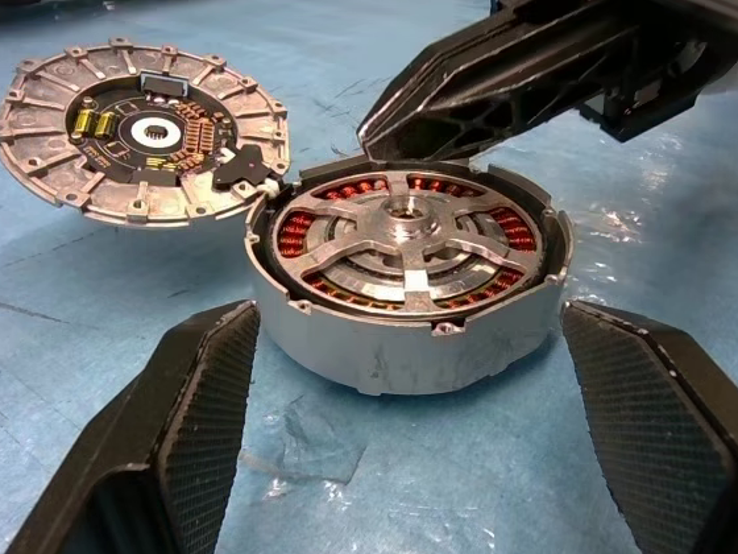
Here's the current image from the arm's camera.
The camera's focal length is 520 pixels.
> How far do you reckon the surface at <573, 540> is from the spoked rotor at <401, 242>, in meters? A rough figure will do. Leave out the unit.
0.08
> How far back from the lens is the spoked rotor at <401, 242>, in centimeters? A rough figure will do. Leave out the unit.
15
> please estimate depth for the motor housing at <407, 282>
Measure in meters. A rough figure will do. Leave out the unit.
0.13
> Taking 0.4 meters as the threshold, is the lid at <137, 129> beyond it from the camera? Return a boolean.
False
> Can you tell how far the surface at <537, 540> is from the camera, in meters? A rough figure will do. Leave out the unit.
0.11
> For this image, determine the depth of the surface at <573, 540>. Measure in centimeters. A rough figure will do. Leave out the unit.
11
